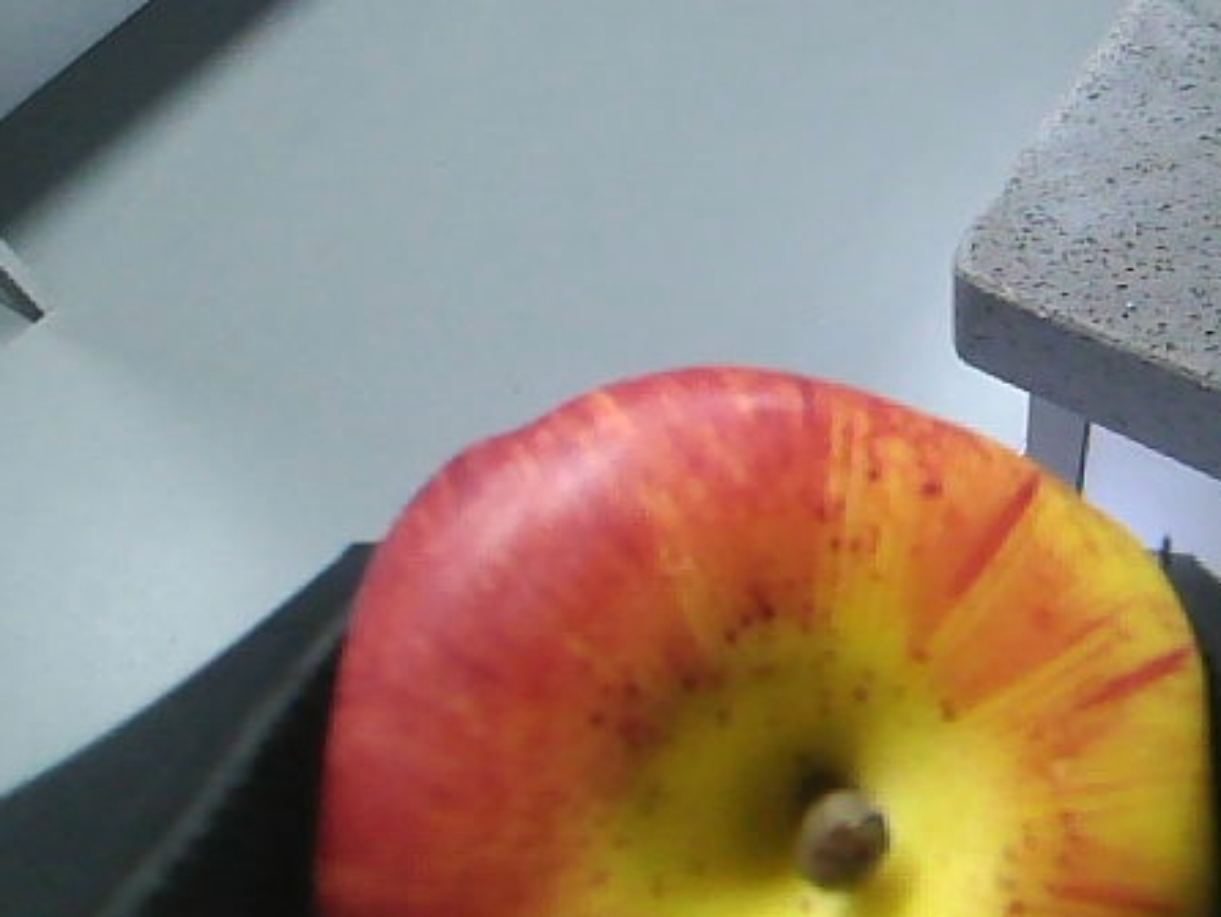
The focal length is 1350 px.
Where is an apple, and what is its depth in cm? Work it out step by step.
Position in the image: (754, 693)
Endpoints: (338, 688), (1203, 688)
Size in pixels = 1203 - 338 = 865 px
True size ≈ 5.9 cm
Distance from the camera = focal length · true size / size in pixels = 1350 · 5.9 / 865 = 9.2 cm
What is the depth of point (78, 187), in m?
1.594
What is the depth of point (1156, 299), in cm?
33.7
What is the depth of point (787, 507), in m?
0.094
